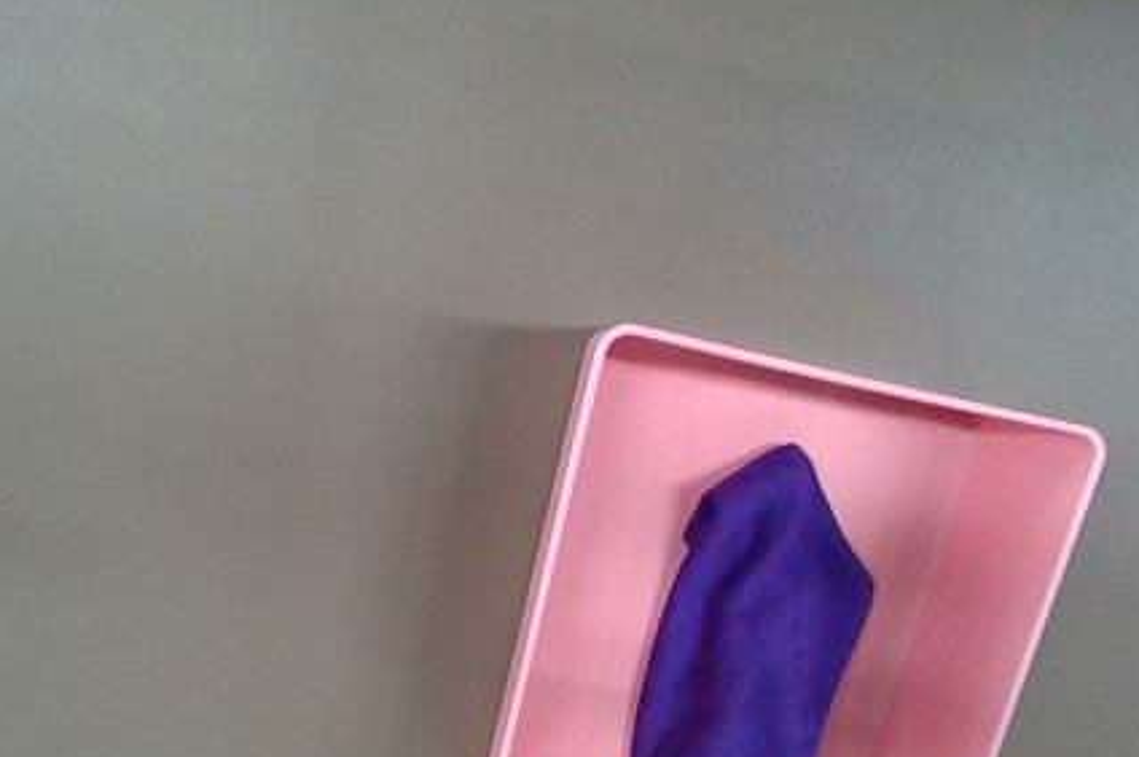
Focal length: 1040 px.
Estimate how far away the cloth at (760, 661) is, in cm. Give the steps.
Actual span ≈ 10.7 cm
Edges: (656, 631), (839, 684)
Span in pixels = √((839 - 656)² + (684 - 631)²) = 191 px
Distance = focal length · actual span / span in pixels = 1040 · 10.7 / 191 = 58.3 cm
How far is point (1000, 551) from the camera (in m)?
0.527
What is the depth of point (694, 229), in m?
0.536
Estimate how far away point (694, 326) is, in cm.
54.9
